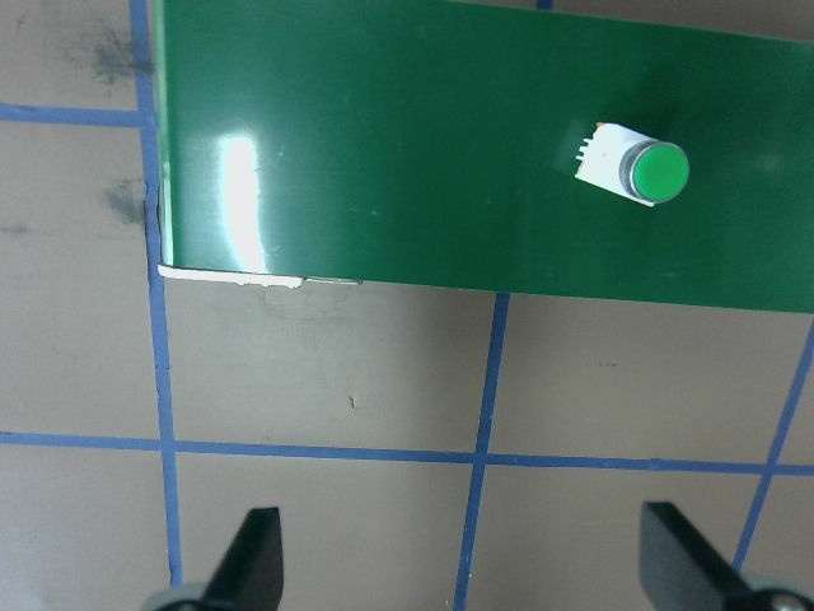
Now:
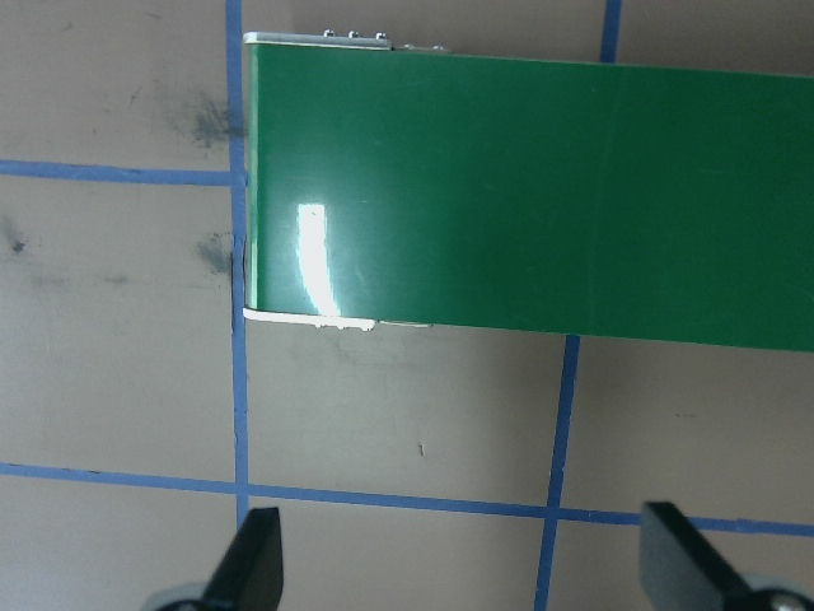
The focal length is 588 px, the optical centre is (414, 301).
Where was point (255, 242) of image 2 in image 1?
[168, 193]
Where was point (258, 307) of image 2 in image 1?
[175, 264]
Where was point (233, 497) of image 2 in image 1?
[158, 453]
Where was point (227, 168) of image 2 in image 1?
[134, 108]
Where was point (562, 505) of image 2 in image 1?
[490, 451]
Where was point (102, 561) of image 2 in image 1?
[20, 523]
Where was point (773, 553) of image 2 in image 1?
[682, 487]
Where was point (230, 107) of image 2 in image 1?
[135, 38]
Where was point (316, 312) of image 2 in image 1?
[238, 269]
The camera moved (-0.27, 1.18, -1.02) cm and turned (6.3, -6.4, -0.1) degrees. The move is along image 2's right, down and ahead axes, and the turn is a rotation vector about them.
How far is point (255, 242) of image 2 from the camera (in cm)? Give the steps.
In image 1: (168, 193)
Lens distortion: small
Without the rotation = (168, 193) rotated by (-6.3, 6.4, 0.1) degrees = (245, 261)
Shift in y = 261 - 242 = 19 px
Pixels from centre = 261 - 301 = -40 px
Depth = (focal length * move down - pixels from centre * move ahead) / shift = (588 * 1.18 - (-40) * (-1.02)) / 19 = (693.84 - 40.8) / 19 = 653.04 / 19 = 34.4 cm
